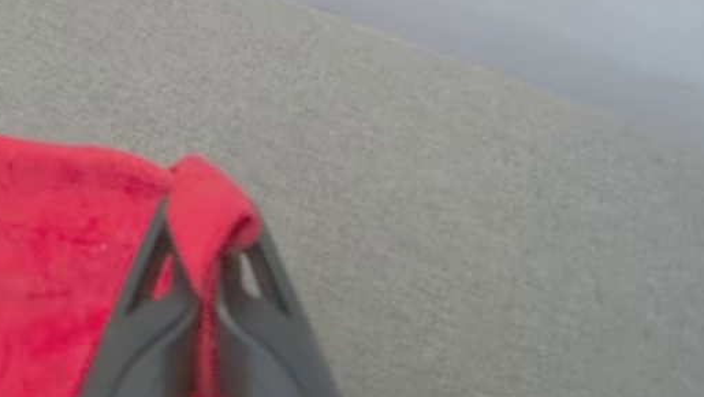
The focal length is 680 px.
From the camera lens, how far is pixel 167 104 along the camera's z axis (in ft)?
1.102

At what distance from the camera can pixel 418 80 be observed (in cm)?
39.2

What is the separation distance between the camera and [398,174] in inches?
13.81

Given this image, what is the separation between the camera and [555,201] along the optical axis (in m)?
0.368

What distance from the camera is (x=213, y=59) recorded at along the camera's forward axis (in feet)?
1.183

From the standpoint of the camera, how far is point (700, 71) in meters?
0.560

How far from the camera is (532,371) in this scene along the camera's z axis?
1.037 feet

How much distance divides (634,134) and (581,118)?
3.0cm

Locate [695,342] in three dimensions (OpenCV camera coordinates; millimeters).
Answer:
(153, 65, 346)

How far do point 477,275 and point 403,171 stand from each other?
6.2cm

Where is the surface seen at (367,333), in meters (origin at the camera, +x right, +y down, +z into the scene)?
(0.005, 0.059, 0.303)

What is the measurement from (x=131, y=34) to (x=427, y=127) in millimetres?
170

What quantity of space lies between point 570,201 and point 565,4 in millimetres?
230

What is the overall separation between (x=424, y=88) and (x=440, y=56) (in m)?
0.031

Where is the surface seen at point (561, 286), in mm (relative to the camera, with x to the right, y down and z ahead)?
(95, 41, 342)

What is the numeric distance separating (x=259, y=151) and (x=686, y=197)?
8.91 inches

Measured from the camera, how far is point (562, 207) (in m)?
0.367

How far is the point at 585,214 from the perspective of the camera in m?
0.369
